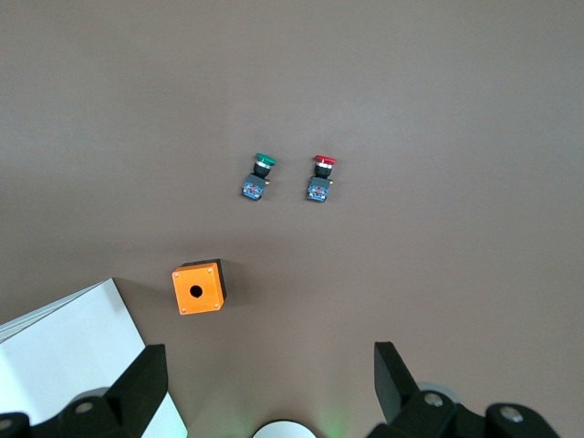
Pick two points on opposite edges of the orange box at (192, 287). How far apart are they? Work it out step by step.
Real size ≈ 8.4 cm
Endpoints: (175, 290), (224, 283)
Size in the image = sqrt((224 - 175)^2 + (290 - 283)^2) = 49 px
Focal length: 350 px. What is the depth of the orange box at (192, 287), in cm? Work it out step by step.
Depth = focal length * real size / size in the image = 350 * 8.4 / 49 = 60.0 cm
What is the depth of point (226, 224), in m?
0.658
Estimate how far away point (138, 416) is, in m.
0.123
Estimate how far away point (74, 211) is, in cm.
65.6
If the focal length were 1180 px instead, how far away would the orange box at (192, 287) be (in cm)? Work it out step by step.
Depth = focal length * real size / size in the image = 1180 * 8.4 / 49 = 202.3 cm
